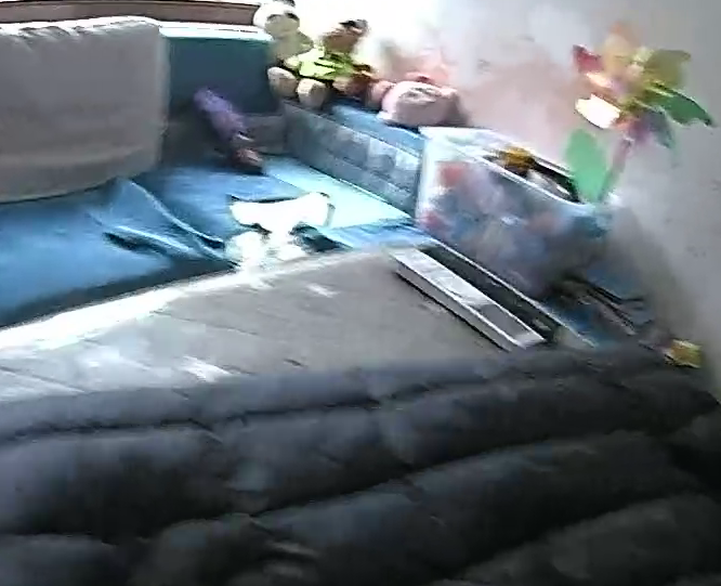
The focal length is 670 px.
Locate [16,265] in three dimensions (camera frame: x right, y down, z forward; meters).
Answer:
(-0.662, -0.078, 1.180)

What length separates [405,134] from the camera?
1.737 metres

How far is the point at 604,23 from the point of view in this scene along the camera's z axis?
1.456 metres

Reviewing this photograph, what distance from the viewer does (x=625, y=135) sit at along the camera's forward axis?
4.494ft

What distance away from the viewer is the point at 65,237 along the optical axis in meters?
1.320

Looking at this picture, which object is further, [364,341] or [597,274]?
[597,274]

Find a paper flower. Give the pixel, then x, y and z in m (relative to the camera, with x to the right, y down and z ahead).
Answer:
(637, 94), at (0.607, -0.449, 1.304)

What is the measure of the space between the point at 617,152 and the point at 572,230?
0.227 meters

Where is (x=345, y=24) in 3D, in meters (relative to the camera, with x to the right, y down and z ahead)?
(-0.001, -0.852, 1.984)

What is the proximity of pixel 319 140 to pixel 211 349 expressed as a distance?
1.513 metres

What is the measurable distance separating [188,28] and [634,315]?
4.937 feet

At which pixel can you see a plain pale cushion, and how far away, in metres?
[53,109], 1.487 metres

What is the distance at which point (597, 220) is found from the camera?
56.19 inches

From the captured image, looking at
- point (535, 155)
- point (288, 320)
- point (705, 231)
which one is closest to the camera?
point (288, 320)

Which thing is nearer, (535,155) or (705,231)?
(705,231)

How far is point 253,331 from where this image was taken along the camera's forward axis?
525mm

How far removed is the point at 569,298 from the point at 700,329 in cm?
31.5

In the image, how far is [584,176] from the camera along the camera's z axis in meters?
1.464

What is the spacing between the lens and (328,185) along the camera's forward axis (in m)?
1.857
